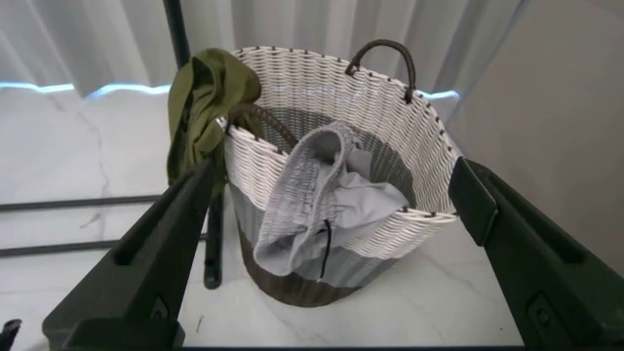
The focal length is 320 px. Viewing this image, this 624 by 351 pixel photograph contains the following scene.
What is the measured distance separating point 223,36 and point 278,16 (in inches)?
8.18

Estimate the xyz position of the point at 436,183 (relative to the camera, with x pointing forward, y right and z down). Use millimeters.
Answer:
(499, 201, 13)

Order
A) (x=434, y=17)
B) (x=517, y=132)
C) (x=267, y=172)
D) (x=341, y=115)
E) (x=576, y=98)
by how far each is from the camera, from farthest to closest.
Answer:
(x=434, y=17), (x=517, y=132), (x=576, y=98), (x=341, y=115), (x=267, y=172)

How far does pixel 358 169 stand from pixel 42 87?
4.583 feet

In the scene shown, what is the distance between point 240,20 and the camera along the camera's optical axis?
1.07 meters

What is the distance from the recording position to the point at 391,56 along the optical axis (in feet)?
3.96

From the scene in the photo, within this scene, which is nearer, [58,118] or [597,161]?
[597,161]

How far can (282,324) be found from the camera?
710 mm

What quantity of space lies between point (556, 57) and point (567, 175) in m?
0.34

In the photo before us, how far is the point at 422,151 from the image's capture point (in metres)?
0.56

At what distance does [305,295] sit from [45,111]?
1136 mm

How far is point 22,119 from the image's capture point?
106.5cm

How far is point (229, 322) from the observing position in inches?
27.61

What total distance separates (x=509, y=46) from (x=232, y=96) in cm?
101.4

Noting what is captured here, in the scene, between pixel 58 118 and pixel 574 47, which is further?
pixel 58 118

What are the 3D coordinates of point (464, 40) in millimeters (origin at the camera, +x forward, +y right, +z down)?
(1241, 617, -540)

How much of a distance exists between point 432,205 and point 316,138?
265 millimetres

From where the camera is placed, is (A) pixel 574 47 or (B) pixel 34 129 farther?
(B) pixel 34 129

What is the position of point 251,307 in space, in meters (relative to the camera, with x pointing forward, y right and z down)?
(0.728, -0.137, 0.306)

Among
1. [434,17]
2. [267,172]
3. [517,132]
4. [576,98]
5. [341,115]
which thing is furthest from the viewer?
[434,17]

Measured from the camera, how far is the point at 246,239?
0.64 metres

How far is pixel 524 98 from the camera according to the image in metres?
0.95

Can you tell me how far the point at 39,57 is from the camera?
1.14m
